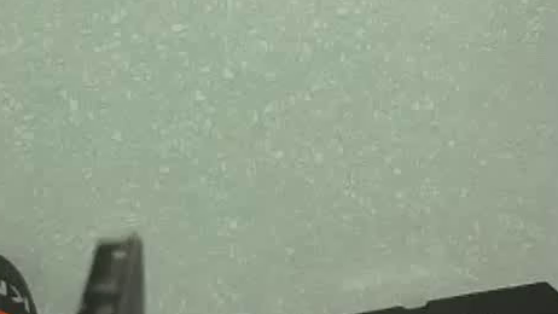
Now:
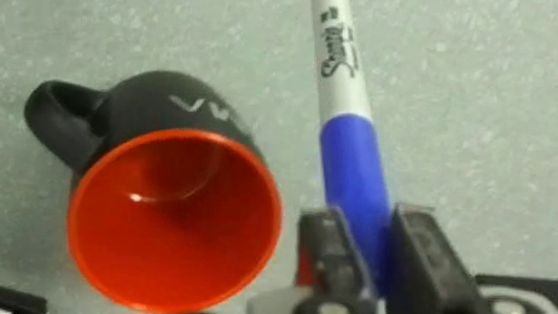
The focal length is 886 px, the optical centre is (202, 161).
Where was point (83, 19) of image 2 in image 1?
out of view
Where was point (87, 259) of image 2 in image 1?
out of view
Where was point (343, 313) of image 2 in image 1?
on the gripper
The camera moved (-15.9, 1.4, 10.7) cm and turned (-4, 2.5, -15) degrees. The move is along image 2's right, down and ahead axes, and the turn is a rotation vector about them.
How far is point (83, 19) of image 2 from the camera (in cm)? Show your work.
Match in image 1: out of view, so can't triangulate
Depth ≈ 40.9 cm
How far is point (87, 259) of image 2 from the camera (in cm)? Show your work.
Match in image 1: out of view, so can't triangulate
Depth ≈ 37.3 cm
